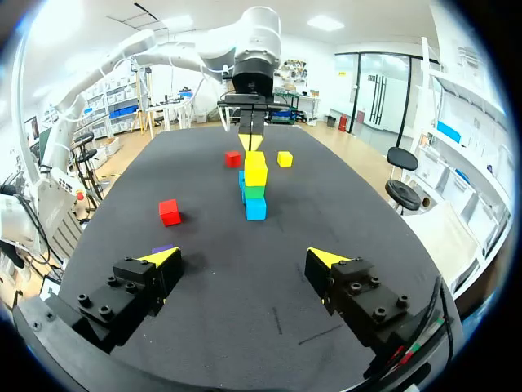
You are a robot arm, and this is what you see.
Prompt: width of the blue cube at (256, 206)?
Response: In reality, the blue cube at (256, 206) is 0.032 meters wide.

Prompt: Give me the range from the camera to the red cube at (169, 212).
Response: The estimated depth of the red cube at (169, 212) from the camera is 0.246 meters.

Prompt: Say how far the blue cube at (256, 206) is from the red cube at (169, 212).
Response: The real-world distance between the blue cube at (256, 206) and the red cube at (169, 212) is approximately 0.138 meters.

